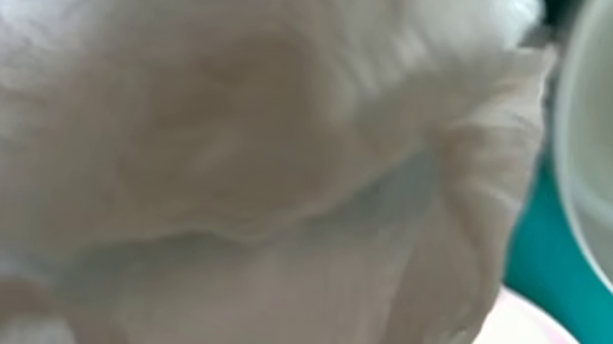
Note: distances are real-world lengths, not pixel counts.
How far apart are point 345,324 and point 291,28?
0.267ft

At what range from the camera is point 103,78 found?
0.155 meters

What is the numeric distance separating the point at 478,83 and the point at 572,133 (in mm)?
28

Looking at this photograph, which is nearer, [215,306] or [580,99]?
[580,99]

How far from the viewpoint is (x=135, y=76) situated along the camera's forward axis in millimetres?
155

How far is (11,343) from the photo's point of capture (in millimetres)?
167

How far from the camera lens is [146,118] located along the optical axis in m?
0.157

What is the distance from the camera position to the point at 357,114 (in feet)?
0.491

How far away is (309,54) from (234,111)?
0.99 inches

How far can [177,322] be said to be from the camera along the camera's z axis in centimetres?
16.7

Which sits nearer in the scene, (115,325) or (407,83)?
(407,83)

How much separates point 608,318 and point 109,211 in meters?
0.158

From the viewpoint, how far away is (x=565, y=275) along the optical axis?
17.0 centimetres

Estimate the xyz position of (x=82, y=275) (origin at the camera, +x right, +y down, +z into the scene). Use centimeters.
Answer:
(-6.2, 2.9, 16.7)

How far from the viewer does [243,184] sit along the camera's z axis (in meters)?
0.158

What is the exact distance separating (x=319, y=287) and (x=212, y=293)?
3.1 centimetres

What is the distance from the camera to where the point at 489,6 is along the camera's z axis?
0.140 m

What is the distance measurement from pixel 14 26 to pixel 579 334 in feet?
0.618

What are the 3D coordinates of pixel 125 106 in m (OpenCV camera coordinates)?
(-0.047, -0.017, 0.156)

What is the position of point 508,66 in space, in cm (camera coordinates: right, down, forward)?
(5.2, -2.7, 14.0)
